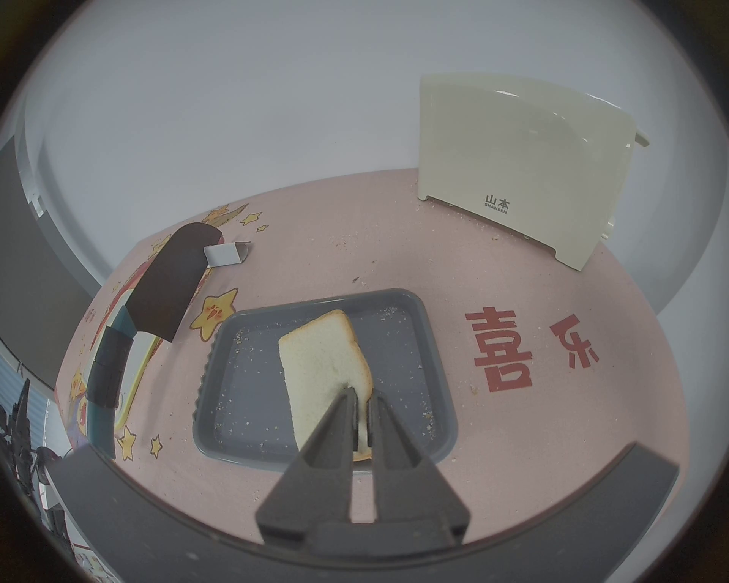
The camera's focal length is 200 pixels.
ok so the surface at column 242, row 296 and the surface at column 306, row 132, which one is further away from the camera in this shot
The surface at column 306, row 132

ok so the surface at column 428, row 358 and the surface at column 384, row 185, which one is further away from the camera in this shot
The surface at column 384, row 185

ok so the surface at column 343, row 211 and the surface at column 331, row 285, which one is further away from the camera in this shot
The surface at column 343, row 211

How far away from the viewer does the surface at column 348, row 383 sit?
Approximately 8.6 centimetres

